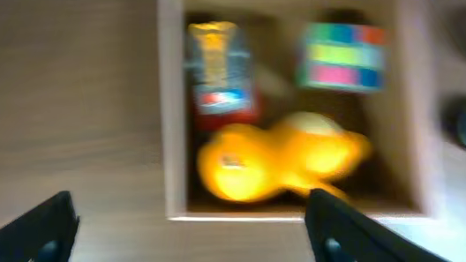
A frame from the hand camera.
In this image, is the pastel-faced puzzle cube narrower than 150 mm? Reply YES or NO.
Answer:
YES.
